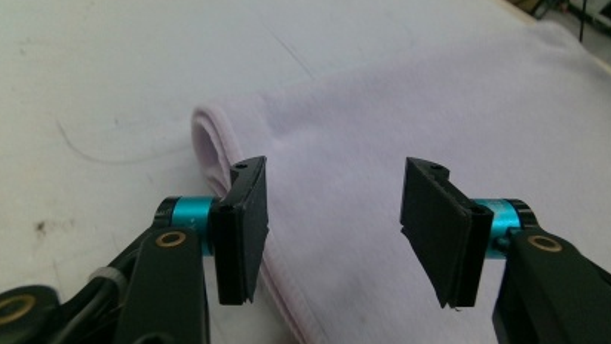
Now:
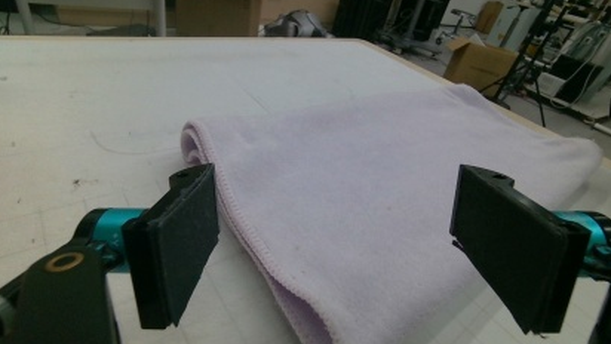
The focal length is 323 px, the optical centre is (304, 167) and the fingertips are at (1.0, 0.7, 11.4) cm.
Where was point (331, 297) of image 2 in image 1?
out of view
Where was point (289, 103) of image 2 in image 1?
[334, 54]
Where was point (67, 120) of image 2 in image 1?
[19, 102]
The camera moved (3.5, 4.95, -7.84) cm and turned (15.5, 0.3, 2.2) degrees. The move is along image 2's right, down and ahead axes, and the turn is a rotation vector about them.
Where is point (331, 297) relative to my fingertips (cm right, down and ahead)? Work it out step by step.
Match in image 1: out of view, so can't triangulate
Depth ≈ 16.3 cm
Right of the camera = (x − centre x) × depth / focal length = (331 − 304) × 16.3 / 323 = 1.4 cm
Down from the camera = (y − centre y) × depth / focal length = (297 − 167) × 16.3 / 323 = 6.6 cm
From the fingertips = (right, down, depth) − fingertips = (1.4, 6.6, 16.3) − (1.0, 0.7, 11.4) = (0.4, 5.9, 4.9) cm
Is that point where the fingertips would close? no
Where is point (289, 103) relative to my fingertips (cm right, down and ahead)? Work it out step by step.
Match in image 1: (334, 54)
Lens distortion: small
Corrected for the turn = (334, 54) rotated by (-15.5, -0.3, -2.2) degrees = (328, 145)
Parallax in y = 145 − 103 = 42 px
Pixels from centre = 145 − 167 = -22 px
Depth = (focal length × move down − pixels from centre × move ahead) / parallax = (323 × 4.95 − (-22) × (-7.84)) / 42 = (1598.85 − 172.48) / 42 = 1426.37 / 42 = 34.0 cm
Right of the camera = (x − centre x) × depth / focal length = (289 − 304) × 34.0 / 323 = -1.6 cm
Down from the camera = (y − centre y) × depth / focal length = (103 − 167) × 34.0 / 323 = -6.7 cm
From the fingertips = (right, down, depth) − fingertips = (-1.6, -6.7, 34.0) − (1.0, 0.7, 11.4) = (-2.6, -7.4, 22.6) cm
Is that point where the fingertips would close? no
